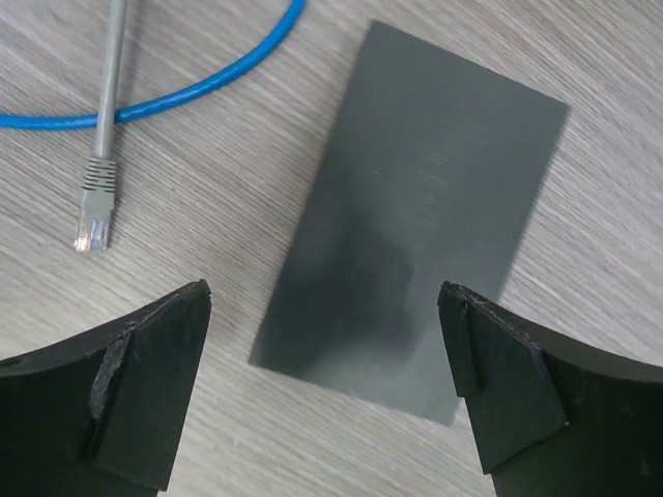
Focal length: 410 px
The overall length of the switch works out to 15.6 cm.
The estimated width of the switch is 9.7 cm.
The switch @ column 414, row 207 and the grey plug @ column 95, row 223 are 14.2 cm apart.
